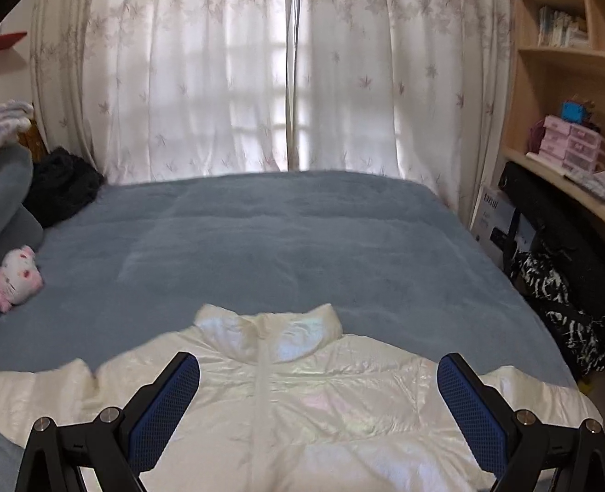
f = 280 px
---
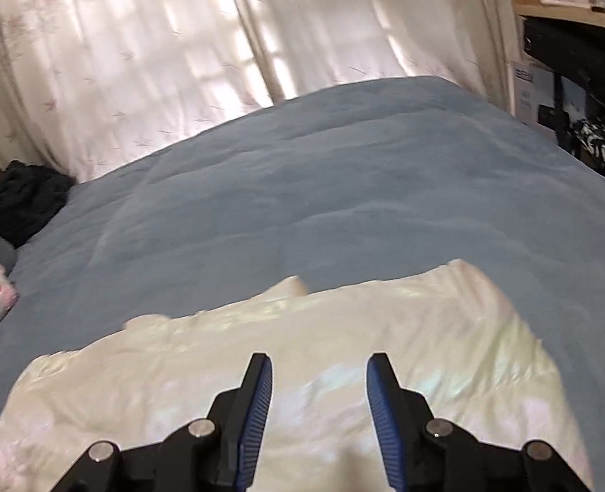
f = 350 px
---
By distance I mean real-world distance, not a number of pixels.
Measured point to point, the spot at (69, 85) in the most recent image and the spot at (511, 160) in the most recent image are 1505 mm apart.
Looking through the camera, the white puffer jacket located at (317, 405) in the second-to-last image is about 346 mm away.
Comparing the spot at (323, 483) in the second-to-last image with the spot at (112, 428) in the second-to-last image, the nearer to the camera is the spot at (112, 428) in the second-to-last image.
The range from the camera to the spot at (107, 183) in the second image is 1110 mm.
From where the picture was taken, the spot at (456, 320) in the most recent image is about 234 mm away.
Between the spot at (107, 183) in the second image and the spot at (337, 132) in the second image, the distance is 874 mm.
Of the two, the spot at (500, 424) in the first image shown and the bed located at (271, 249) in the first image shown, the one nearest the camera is the spot at (500, 424) in the first image shown.
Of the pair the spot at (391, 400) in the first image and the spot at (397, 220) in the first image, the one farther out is the spot at (397, 220) in the first image.
